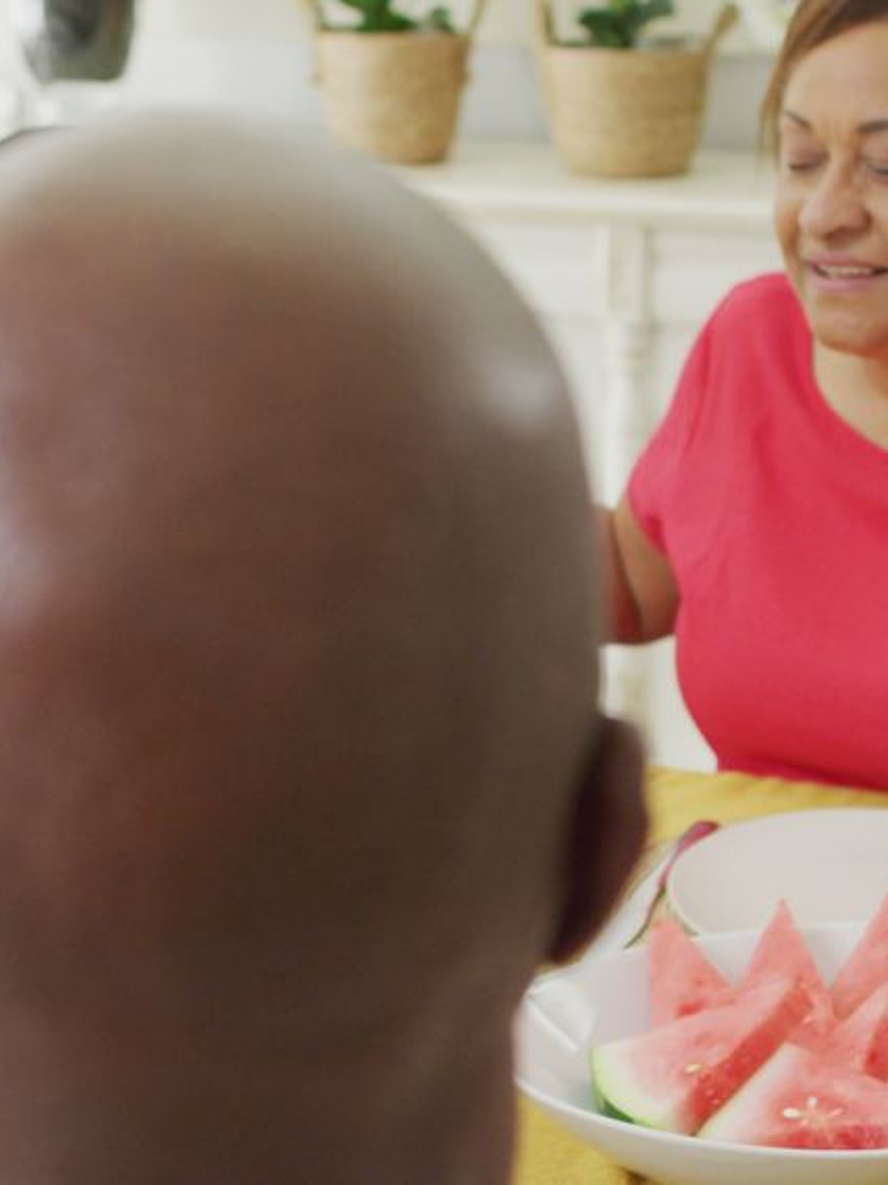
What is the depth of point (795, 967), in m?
1.226
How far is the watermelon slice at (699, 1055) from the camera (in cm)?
111.9
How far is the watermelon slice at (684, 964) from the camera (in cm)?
119.9
